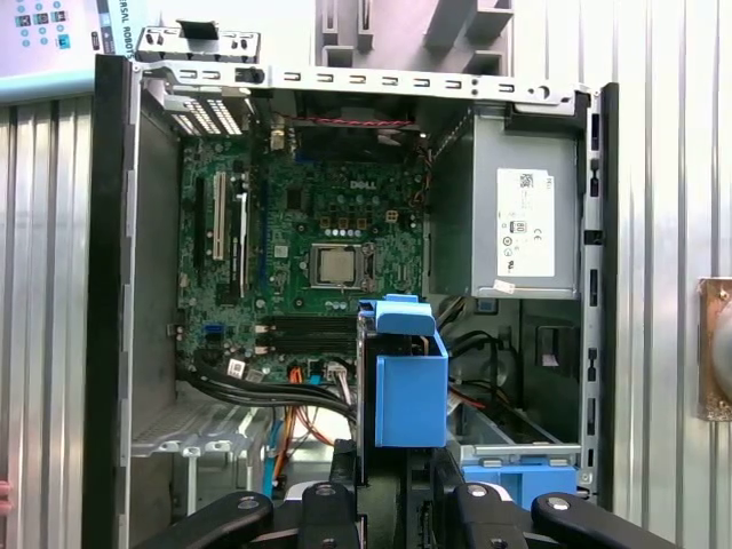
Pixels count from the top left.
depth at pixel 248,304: 18 inches
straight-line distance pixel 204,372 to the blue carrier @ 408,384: 12 inches
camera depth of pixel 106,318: 11 inches
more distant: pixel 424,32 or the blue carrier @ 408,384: Pixel 424,32
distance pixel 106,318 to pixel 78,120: 11 inches
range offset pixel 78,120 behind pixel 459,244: 4 inches
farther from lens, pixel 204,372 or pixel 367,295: Pixel 367,295
